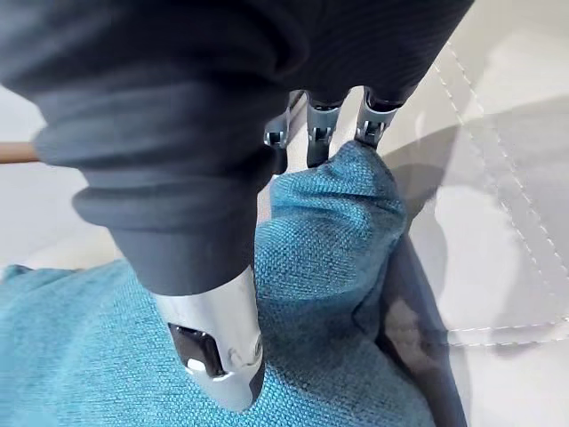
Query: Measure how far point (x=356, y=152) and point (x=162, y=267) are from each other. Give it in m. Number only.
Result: 0.114
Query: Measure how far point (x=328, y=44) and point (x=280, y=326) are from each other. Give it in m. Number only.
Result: 0.102
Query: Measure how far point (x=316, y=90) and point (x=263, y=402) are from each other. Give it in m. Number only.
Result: 0.115
